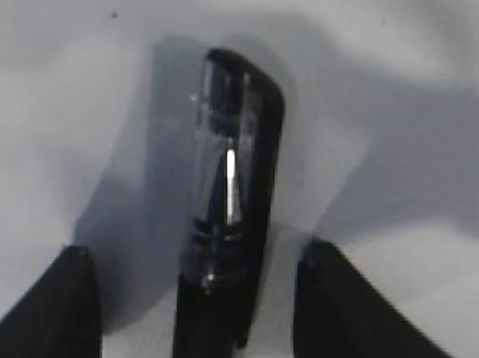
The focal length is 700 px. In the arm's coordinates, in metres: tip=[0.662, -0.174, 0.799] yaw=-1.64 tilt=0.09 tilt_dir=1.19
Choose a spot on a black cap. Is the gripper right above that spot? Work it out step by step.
Black cap: pixel (226, 189)
Where the gripper would land: (193, 265)
Error right in the picture: about 0.006 m
Error up in the picture: about 0.017 m
Picture right, in the arm's axes = (cos(yaw), sin(yaw)) = (cos(-1.64), sin(-1.64)) = (-0.069, -0.998)
Picture up, in the arm's axes = (-sin(yaw), cos(yaw)) = (0.998, -0.069)
Move = error right * picture right + error up * picture up = 0.006 * (-0.069, -0.998) + 0.017 * (0.998, -0.069) = (0.017, -0.007) m
New position = tip + move = (0.662, -0.174) + (0.017, -0.007) = (0.679, -0.181) m
Distance to move = sqrt(0.017^2 + (-0.007)^2) = 0.018 m
Lined up (within 0.02 m)? 0.018 < 0.02, so yes
